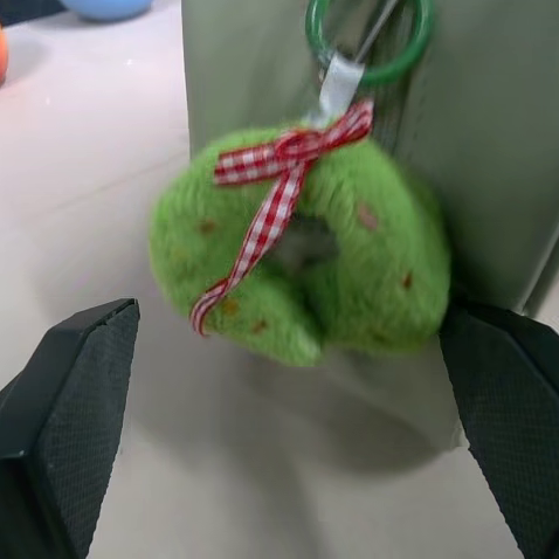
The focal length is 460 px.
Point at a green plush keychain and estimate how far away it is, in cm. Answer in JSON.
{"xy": [372, 295], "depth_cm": 8.6}
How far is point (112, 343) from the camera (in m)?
0.086
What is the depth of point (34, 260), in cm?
22.5
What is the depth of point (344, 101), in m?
0.095
